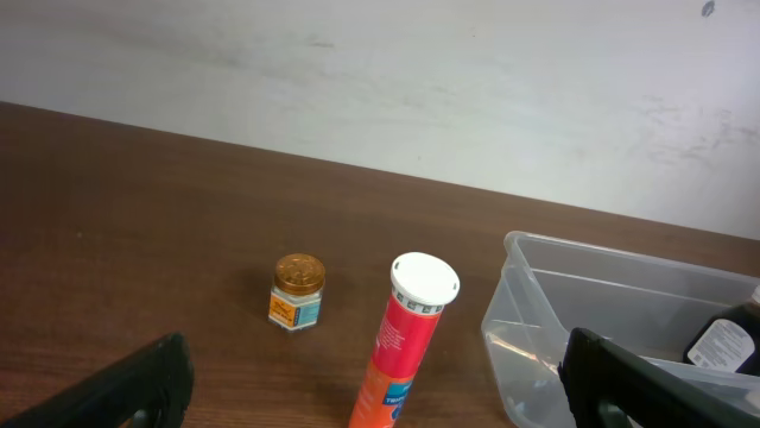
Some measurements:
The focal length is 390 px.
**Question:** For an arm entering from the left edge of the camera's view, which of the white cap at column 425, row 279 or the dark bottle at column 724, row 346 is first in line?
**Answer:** the white cap

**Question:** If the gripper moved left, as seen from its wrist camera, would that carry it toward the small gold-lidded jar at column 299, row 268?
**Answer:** yes

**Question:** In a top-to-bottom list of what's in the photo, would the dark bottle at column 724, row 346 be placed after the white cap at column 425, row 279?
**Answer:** yes

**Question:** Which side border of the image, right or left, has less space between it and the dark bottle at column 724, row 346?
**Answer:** right

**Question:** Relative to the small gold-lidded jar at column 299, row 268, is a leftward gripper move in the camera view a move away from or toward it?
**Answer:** toward

